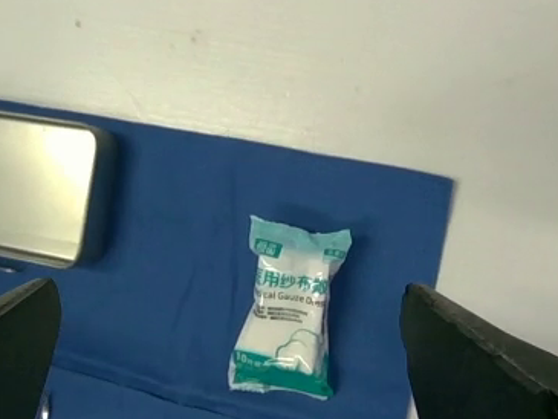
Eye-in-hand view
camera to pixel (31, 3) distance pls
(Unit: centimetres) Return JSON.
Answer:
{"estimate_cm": 39.4}
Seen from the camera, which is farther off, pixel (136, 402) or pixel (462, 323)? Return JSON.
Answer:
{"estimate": "pixel (136, 402)"}
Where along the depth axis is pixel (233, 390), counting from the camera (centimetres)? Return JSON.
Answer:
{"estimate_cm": 35.6}
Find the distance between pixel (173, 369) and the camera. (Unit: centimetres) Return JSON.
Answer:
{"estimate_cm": 36.4}
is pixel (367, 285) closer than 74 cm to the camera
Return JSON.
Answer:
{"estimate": true}
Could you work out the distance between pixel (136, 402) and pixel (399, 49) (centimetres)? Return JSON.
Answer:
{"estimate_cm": 26.4}
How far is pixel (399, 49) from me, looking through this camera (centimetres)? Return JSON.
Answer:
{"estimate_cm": 34.2}
